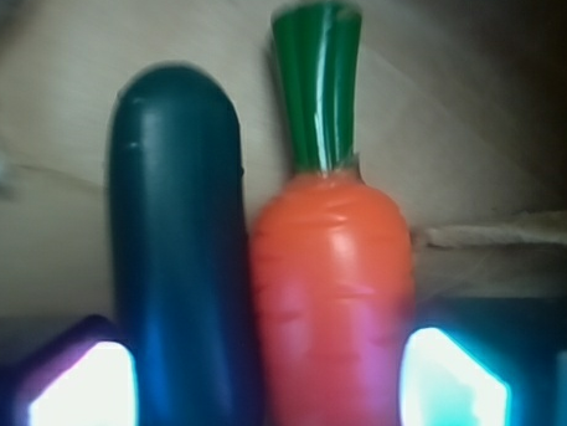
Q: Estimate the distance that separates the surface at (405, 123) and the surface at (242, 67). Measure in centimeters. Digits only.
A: 4.0
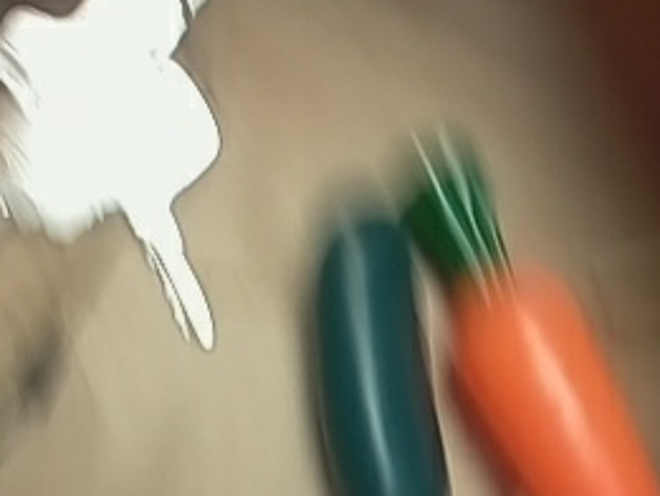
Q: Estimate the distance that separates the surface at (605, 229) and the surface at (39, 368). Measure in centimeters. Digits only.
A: 13.7
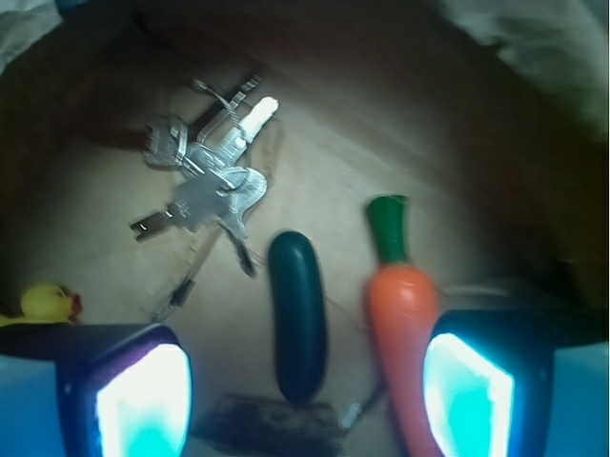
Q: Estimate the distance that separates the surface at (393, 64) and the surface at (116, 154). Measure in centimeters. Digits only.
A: 14.8
